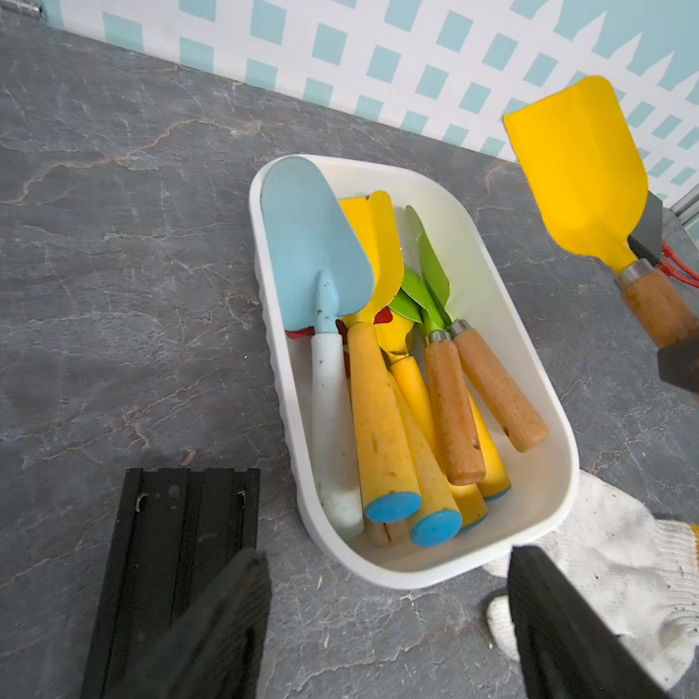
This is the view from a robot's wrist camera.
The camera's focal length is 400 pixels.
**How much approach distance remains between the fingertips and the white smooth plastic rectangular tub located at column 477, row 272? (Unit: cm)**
22 centimetres.

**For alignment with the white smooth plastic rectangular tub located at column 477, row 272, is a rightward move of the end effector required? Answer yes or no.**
Yes.

